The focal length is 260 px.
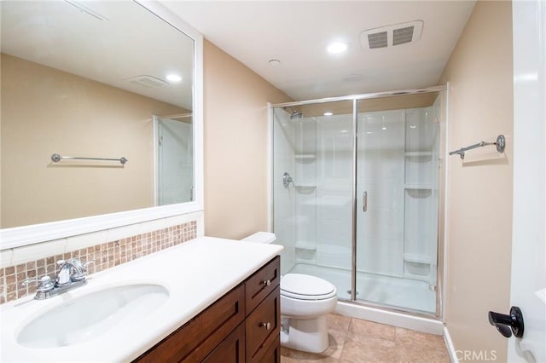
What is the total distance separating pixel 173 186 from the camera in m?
1.63

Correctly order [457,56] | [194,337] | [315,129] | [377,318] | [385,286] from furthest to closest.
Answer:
1. [315,129]
2. [385,286]
3. [377,318]
4. [457,56]
5. [194,337]

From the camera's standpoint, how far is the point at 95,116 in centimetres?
124

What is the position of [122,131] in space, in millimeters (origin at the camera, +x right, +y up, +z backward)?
(-799, 265, -1367)

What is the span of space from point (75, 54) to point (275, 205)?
2.08 m

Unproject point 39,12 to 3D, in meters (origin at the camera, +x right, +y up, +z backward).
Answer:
(-0.93, 0.68, -1.03)

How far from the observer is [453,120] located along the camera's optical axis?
189 centimetres

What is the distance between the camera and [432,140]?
2711 mm

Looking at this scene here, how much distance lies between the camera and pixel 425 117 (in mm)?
2879

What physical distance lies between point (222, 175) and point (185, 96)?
24.1 inches

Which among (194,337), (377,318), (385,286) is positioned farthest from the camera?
(385,286)

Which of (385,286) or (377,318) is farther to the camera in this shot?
(385,286)

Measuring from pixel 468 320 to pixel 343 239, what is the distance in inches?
68.1

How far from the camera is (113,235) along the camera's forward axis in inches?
47.4

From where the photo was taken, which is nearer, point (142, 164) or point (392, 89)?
point (142, 164)

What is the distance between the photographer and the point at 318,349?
1.88 meters

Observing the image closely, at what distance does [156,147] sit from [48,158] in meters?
0.55

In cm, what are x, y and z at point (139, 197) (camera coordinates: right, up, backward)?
(-73, -9, -141)

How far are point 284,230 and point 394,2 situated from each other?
231 centimetres

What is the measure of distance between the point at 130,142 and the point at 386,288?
2782 millimetres

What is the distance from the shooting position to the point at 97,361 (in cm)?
60

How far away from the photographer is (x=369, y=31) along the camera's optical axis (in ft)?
5.59

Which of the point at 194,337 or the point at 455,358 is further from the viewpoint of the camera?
the point at 455,358
